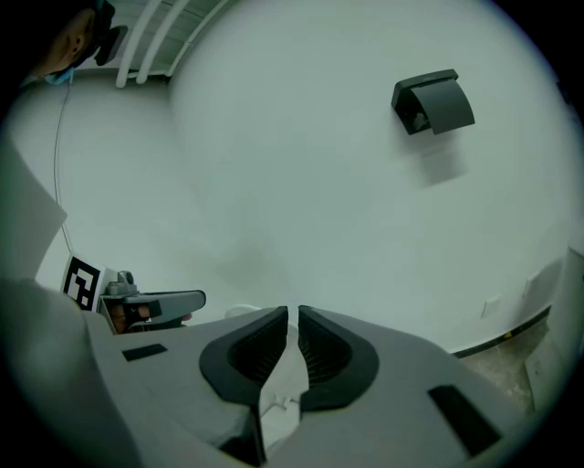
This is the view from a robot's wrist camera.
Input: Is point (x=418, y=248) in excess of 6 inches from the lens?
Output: Yes.
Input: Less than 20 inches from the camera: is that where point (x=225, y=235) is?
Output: No.
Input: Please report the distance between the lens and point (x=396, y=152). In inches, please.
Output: 11.1 inches.
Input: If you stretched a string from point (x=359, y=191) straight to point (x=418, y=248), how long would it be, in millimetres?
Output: 252 millimetres.
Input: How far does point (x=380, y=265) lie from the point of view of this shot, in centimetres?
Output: 40.0 centimetres.
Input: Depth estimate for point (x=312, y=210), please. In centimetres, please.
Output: 45.5 centimetres.
